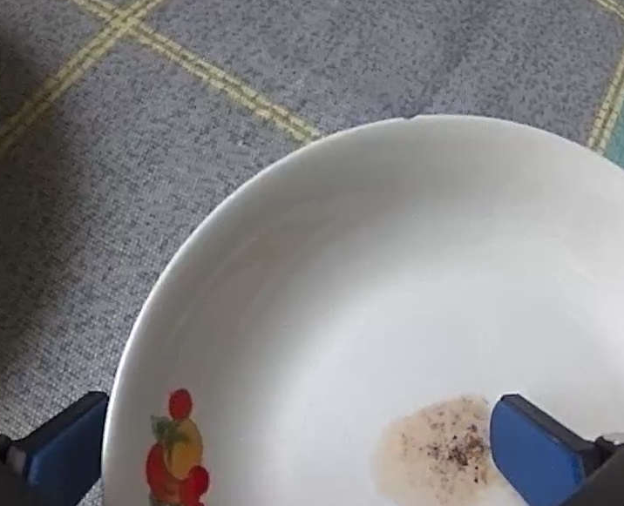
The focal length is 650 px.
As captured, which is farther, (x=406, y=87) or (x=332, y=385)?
(x=406, y=87)

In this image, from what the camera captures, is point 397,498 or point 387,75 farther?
point 387,75

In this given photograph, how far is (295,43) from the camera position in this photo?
0.676 feet

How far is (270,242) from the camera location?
0.482ft

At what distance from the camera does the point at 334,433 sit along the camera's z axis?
153 mm

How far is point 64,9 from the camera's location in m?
0.20

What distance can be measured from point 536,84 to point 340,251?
111 millimetres

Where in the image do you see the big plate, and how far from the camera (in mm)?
[455, 291], 166 mm

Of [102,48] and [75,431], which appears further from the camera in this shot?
[102,48]

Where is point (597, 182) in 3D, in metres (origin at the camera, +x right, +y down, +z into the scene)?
(0.077, -0.019, 0.164)

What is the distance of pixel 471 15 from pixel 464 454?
155mm

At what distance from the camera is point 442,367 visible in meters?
0.16

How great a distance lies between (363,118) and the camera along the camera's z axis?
0.20 metres

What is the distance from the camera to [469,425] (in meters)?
0.16

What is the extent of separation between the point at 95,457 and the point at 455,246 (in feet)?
0.33

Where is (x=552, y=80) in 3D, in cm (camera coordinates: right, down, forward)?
(8.7, -6.2, 21.9)

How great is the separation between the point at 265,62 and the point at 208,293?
3.68 inches

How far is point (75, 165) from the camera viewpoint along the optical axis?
0.582ft
